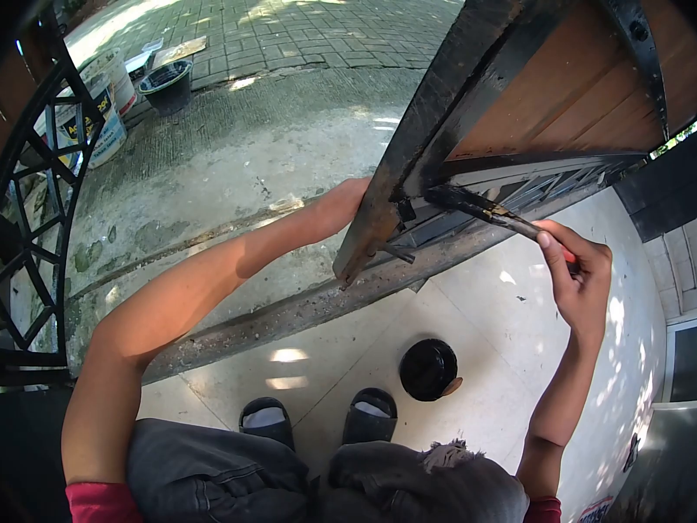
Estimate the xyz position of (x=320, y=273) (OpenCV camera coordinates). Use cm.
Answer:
(-6.8, 2.7, 64.2)

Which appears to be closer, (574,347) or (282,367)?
(574,347)

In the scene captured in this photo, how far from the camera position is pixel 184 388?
18.72 inches

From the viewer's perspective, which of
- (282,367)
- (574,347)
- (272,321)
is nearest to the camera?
(574,347)

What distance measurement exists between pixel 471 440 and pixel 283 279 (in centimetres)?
67.4

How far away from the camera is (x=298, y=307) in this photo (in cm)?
65.3

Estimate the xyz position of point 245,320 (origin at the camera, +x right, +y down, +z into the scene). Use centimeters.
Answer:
(-24.8, 14.1, 60.0)

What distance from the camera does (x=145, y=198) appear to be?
709 mm

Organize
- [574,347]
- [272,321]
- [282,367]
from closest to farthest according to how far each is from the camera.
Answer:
1. [574,347]
2. [282,367]
3. [272,321]

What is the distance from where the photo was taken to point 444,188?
0.26 meters

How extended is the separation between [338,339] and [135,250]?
2.110 feet

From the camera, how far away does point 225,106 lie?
3.113 feet

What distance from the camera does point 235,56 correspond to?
1.13m

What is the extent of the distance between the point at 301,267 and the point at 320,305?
10.8 centimetres

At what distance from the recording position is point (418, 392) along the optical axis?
54.5 centimetres

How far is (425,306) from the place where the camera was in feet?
2.11

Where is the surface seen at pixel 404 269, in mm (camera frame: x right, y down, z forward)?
(155, 22, 735)

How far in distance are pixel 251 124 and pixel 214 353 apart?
0.84 meters

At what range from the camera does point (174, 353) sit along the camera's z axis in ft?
1.80

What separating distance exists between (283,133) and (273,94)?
0.32 metres

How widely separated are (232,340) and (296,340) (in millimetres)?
176

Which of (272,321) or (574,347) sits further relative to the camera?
(272,321)
